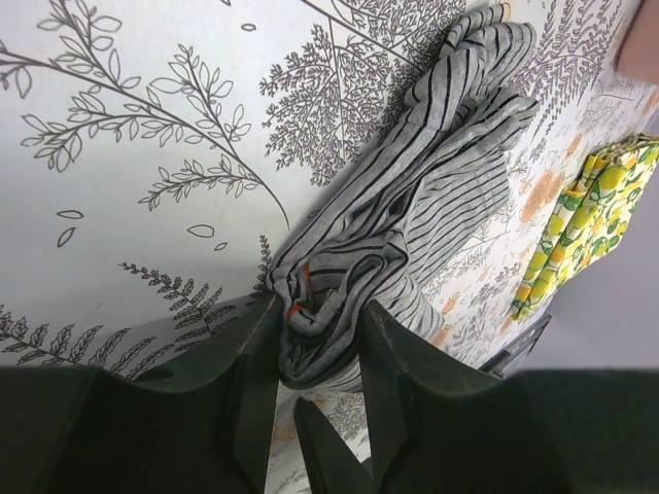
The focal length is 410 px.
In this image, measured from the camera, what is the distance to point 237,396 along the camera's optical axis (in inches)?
2.61

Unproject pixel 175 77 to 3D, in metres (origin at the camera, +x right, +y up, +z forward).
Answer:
(-0.032, 0.038, 0.089)

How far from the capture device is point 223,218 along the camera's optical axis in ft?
0.383

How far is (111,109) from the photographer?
0.083m

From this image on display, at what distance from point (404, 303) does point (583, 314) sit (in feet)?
2.238

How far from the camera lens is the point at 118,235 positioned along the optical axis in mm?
97

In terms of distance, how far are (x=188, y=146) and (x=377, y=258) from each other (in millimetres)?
71

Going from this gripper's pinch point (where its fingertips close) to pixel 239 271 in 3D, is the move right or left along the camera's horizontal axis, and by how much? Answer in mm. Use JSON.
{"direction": "left", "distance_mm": 25}

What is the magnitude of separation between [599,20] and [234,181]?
260 mm

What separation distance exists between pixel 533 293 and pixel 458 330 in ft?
0.487

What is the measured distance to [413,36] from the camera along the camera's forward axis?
0.444 feet

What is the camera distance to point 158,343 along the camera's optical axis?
0.122m

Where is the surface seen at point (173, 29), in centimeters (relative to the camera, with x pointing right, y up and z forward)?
(-3.1, 4.6, 8.4)

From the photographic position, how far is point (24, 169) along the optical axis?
77 millimetres

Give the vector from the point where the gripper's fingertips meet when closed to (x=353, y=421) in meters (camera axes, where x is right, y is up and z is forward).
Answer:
(0.024, -0.100, 0.128)

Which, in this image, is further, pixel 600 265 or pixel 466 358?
pixel 600 265

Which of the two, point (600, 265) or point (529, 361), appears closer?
point (600, 265)

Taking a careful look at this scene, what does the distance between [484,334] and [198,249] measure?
396 millimetres

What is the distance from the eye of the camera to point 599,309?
26.27 inches

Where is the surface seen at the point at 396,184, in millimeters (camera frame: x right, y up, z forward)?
(27, 24, 144)

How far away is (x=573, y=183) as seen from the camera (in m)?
0.385

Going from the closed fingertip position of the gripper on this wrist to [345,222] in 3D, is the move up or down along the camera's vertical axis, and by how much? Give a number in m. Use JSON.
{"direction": "up", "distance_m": 0.028}

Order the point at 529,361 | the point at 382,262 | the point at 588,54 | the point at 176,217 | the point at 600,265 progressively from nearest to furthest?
1. the point at 176,217
2. the point at 382,262
3. the point at 588,54
4. the point at 600,265
5. the point at 529,361

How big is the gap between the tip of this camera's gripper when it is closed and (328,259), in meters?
0.016

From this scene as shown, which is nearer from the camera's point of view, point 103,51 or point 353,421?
point 103,51

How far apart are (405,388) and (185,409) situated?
0.033 metres

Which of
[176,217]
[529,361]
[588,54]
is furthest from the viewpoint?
[529,361]
